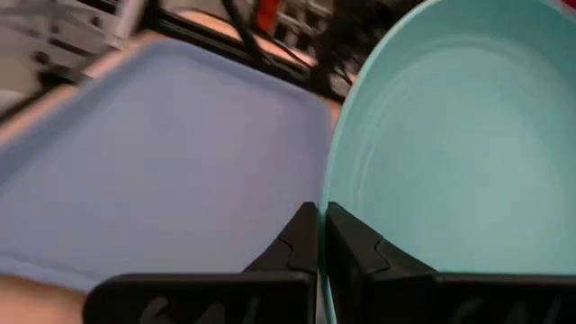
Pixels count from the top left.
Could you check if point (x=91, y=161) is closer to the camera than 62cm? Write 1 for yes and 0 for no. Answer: 1
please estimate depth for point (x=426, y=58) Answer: 14.4cm.
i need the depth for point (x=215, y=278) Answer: 3.5cm.
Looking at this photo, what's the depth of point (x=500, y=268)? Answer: 15.0cm.
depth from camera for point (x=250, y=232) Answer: 33.1cm.
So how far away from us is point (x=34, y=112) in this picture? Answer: 34.1cm.
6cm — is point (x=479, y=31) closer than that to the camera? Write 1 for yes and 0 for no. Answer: 0
